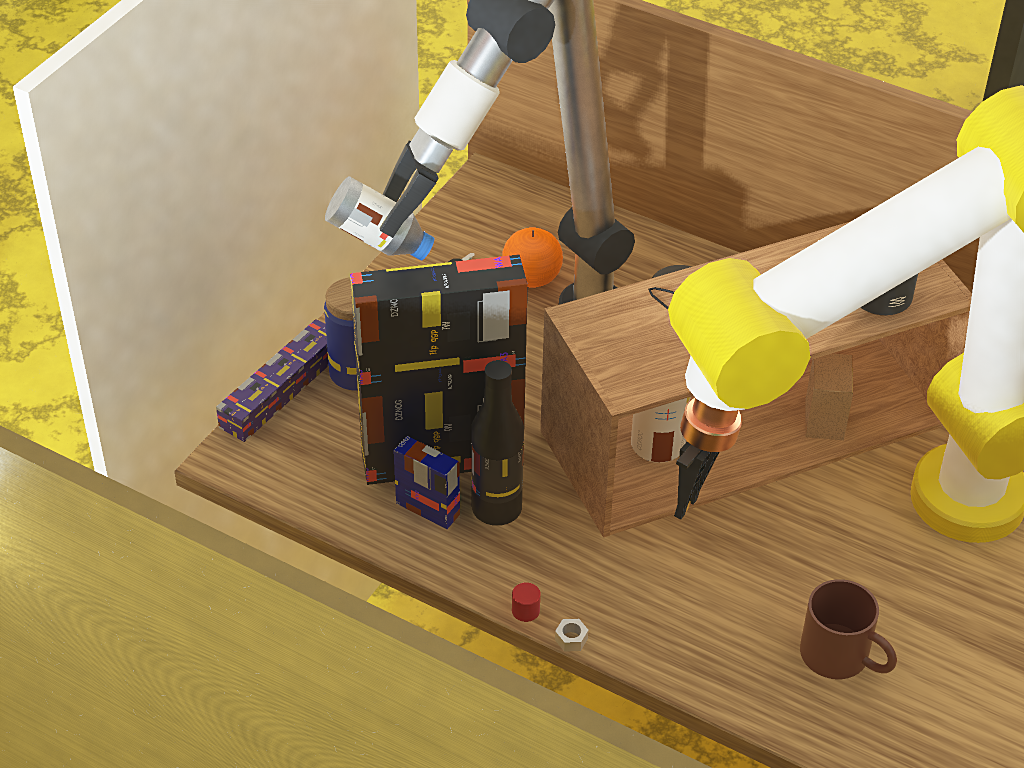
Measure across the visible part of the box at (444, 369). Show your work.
Physical size ~ 19.3 cm
Edges: (357, 375), (525, 364)
Size in the image = sqrt((525 - 357)**2 + (375 - 364)**2) = 168 px
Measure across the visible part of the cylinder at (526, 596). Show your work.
Physical size ~ 4.4 cm
Edges: (526, 582), (526, 621)
Size in the image = 621 - 582 = 39 px
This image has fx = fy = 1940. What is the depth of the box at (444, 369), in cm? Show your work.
Depth = focal length * physical size / size in the image = 1940 * 19.3 / 168 = 222.9 cm
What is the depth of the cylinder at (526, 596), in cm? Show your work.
Depth = focal length * physical size / size in the image = 1940 * 4.4 / 39 = 218.9 cm
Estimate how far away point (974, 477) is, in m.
2.239
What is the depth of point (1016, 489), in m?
2.293
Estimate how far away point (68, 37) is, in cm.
446.3
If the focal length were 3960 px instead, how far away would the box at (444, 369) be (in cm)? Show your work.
Depth = focal length * physical size / size in the image = 3960 * 19.3 / 168 = 454.9 cm
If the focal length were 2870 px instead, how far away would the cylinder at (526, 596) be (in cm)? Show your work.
Depth = focal length * physical size / size in the image = 2870 * 4.4 / 39 = 323.8 cm
